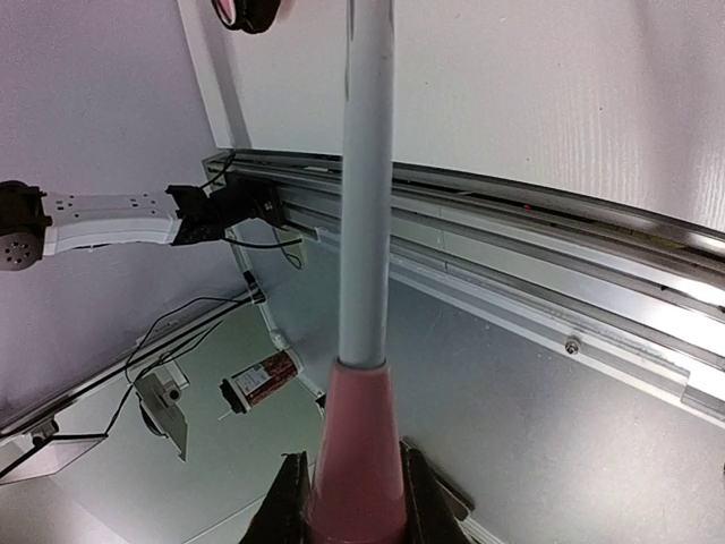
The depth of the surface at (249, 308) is 0.931 meters.
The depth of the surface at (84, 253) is 0.607 meters.
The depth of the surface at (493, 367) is 0.326 meters.
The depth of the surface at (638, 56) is 0.133 meters.
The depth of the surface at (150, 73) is 0.589 meters.
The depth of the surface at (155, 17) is 0.554 meters.
